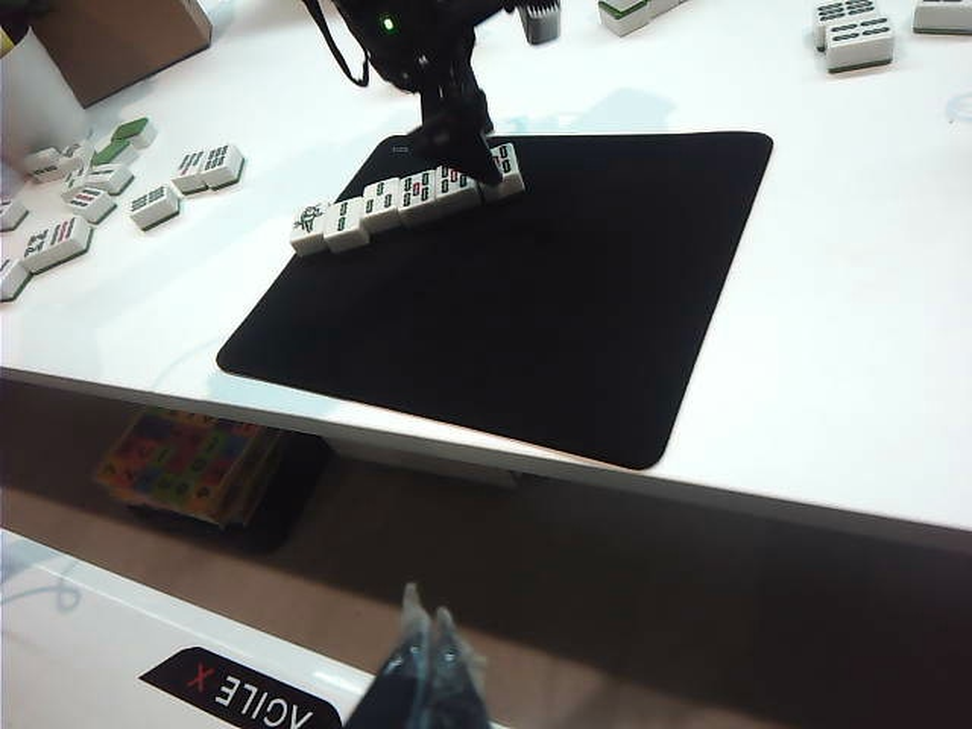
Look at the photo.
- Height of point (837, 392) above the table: 0.0 centimetres.
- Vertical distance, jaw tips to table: 24.6 centimetres.
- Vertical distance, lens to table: 33.6 centimetres.
